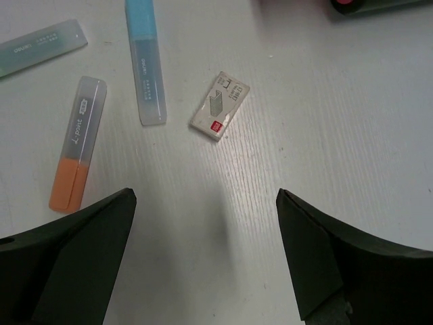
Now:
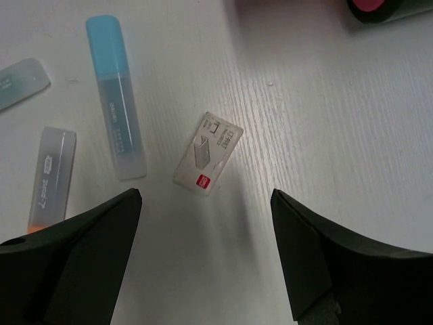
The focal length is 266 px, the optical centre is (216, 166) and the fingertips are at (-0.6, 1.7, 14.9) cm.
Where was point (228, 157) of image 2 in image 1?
[237, 107]
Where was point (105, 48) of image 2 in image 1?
[140, 15]
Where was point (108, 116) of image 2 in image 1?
[138, 69]
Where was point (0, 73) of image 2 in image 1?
[48, 28]
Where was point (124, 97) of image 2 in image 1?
[153, 56]
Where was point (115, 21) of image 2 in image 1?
out of view
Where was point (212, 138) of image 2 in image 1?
[225, 92]
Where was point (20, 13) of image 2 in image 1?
out of view
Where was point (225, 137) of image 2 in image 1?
[235, 92]
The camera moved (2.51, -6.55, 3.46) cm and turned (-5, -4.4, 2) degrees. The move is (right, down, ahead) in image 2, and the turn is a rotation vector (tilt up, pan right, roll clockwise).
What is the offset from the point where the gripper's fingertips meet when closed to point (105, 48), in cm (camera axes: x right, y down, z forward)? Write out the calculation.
Match in image 1: (140, 15)
Lens distortion: small
Corrected for the turn = (140, 15) rotated by (5, 4.4, -2) degrees = (152, -11)
Parallax in y = -11 - 48 = -59 px
Pixels from centre = -11 - 166 = -177 px
Depth = (focal length × move down - pixels from centre × move ahead) / parallax = (266 × (-6.55) - (-177) × 3.46) / (-59) = (-1742.3 - (-612.42)) / (-59) = -1129.88 / (-59) = 19.2 cm
Right of the camera ≈ -8.2 cm
Down from the camera ≈ -8.6 cm
From the fingertips = (right, down, depth) - fingertips = (-8.2, -8.6, 19.2) - (-0.6, 1.7, 14.9) = (-7.6, -10.3, 4.3) cm
If I closed now, would that point be between the fingertips? no
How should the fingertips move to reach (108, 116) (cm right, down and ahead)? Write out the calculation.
Match in image 1: (138, 69)
Lens distortion: small
Corrected for the turn = (138, 69) rotated by (5, 4.4, -2) degrees = (154, 47)
Parallax in y = 47 - 116 = -69 px
Pixels from centre = 47 - 166 = -119 px
Depth = (focal length × move down - pixels from centre × move ahead) / parallax = (266 × (-6.55) - (-119) × 3.46) / (-69) = (-1742.3 - (-411.74)) / (-69) = -1330.56 / (-69) = 19.3 cm
Right of the camera = (x - centre x) × depth / focal length = (108 - 216) × 19.3 / 266 = -7.8 cm
Down from the camera = (y - centre y) × depth / focal length = (116 - 166) × 19.3 / 266 = -3.6 cm
From the fingertips = (right, down, depth) - fingertips = (-7.8, -3.6, 19.3) - (-0.6, 1.7, 14.9) = (-7.2, -5.3, 4.4) cm
If I closed now, would that point be between the fingertips? no
